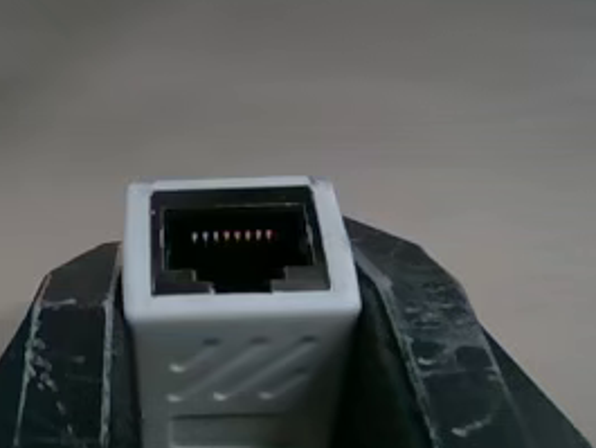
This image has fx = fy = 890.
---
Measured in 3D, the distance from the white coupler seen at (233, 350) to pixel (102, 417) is 2 cm.
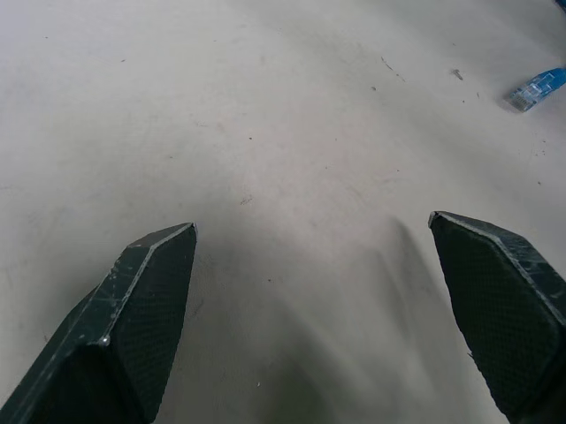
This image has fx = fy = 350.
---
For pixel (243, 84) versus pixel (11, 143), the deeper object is pixel (243, 84).
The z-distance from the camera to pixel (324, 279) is 10 cm.
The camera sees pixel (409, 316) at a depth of 10 cm.
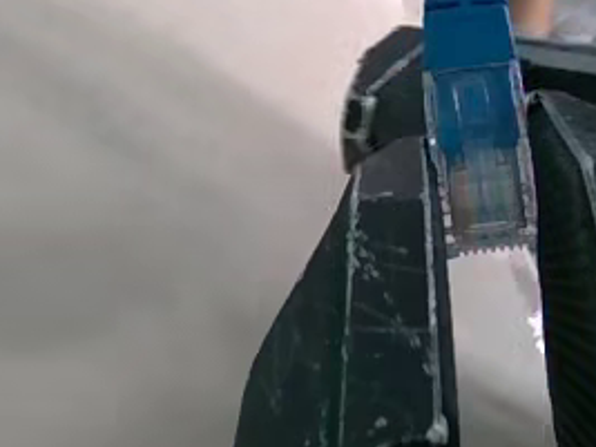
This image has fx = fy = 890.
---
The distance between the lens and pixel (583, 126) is 9 cm.
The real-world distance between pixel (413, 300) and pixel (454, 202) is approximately 3 cm.
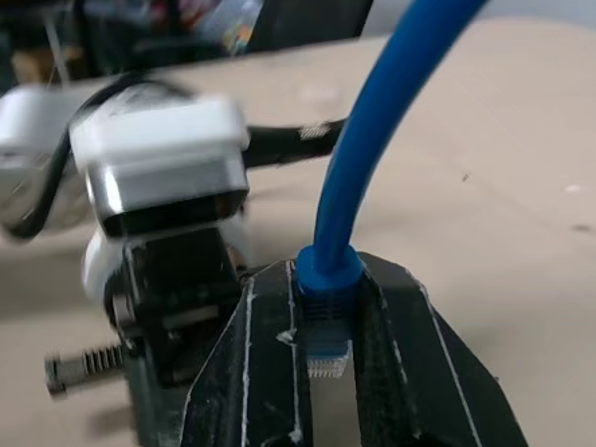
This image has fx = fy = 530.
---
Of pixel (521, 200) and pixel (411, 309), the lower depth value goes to pixel (411, 309).
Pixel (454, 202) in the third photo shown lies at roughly 9 cm from the camera.
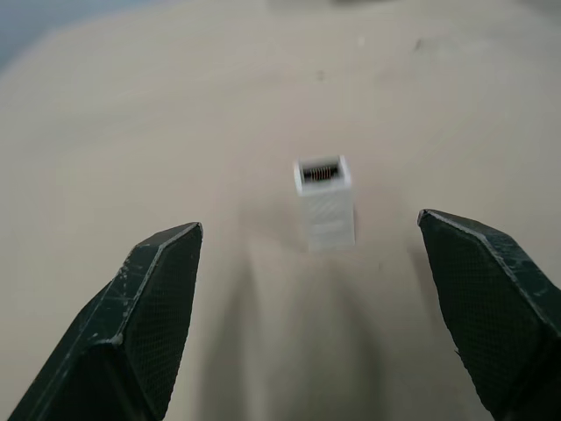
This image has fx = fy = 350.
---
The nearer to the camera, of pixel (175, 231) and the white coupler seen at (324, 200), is pixel (175, 231).
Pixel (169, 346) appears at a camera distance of 7 cm.
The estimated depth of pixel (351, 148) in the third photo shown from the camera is 20 cm.
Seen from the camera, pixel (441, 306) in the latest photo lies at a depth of 9 cm.
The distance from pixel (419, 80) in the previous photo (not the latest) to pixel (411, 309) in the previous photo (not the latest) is 3 cm.
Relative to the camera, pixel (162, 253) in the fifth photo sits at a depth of 7 cm.
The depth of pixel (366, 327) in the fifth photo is 11 cm.
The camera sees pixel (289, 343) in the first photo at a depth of 8 cm.
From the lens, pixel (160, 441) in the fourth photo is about 15 cm away.
